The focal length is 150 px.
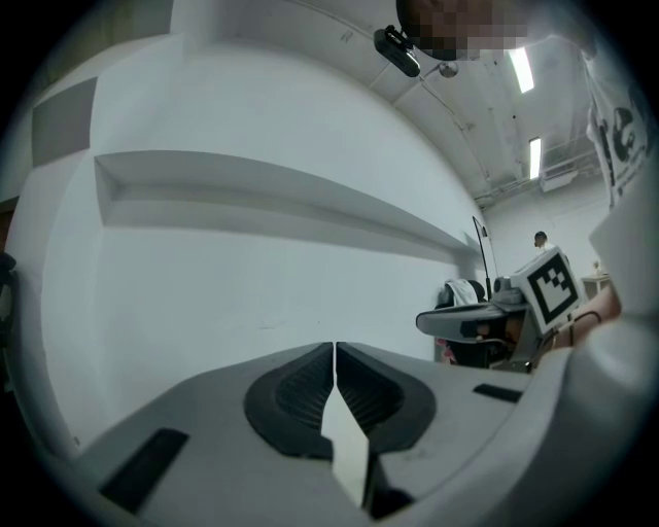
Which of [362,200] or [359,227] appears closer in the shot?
[362,200]

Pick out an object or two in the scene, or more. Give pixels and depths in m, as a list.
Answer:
- plain white wall [258,277]: 0.447 m

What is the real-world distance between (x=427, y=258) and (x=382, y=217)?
553 millimetres

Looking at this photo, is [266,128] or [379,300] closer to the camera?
[266,128]

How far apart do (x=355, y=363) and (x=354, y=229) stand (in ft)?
2.126

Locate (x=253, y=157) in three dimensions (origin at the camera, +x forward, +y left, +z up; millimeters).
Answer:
(338, 203, 276)

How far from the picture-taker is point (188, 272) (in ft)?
1.132

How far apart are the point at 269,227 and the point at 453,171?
275.3 cm

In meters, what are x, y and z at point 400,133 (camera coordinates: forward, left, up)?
(0.936, -0.532, 1.005)

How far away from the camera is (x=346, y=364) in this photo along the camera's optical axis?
9.0 centimetres

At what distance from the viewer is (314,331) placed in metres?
0.497

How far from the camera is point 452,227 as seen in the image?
99.6cm

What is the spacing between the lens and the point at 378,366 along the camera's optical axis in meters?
0.070

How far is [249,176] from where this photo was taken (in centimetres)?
39.7

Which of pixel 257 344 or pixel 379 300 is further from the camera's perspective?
pixel 379 300

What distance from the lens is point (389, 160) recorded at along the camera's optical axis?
692 mm

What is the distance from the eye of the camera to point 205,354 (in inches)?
12.63

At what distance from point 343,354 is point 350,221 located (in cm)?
64.2
